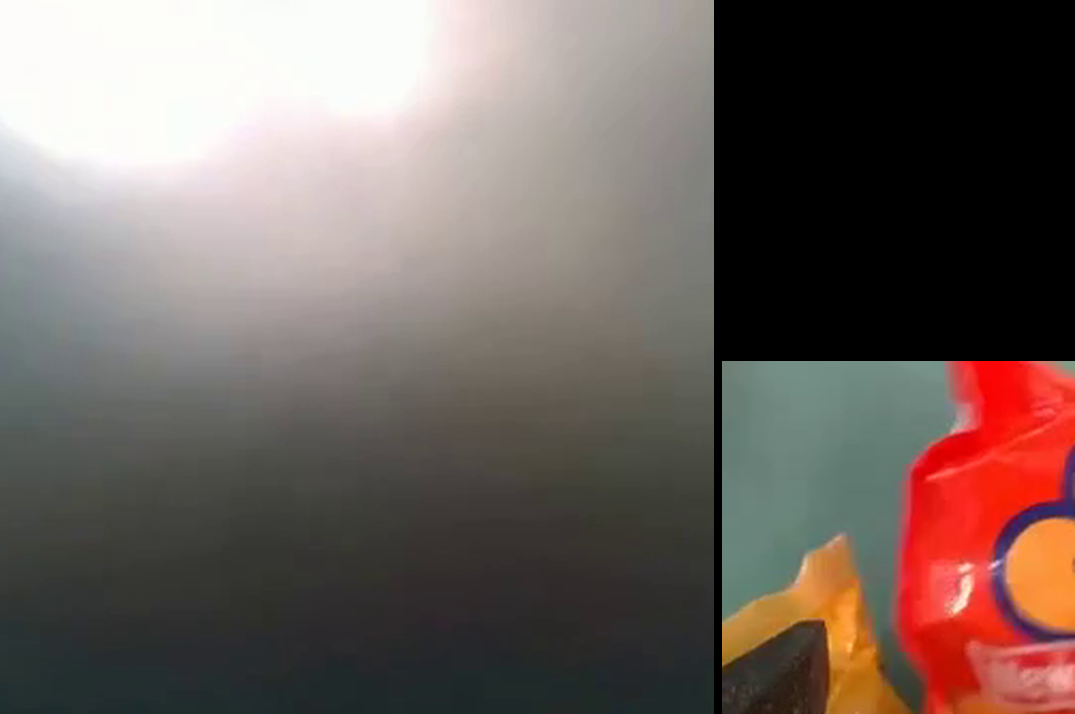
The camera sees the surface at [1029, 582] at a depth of 101 mm.
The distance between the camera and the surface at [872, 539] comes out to 141 mm.
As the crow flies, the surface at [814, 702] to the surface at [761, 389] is 66 mm.
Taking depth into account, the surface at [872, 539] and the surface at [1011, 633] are 48 mm apart.
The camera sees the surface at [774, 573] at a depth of 135 mm.
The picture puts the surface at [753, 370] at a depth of 136 mm.
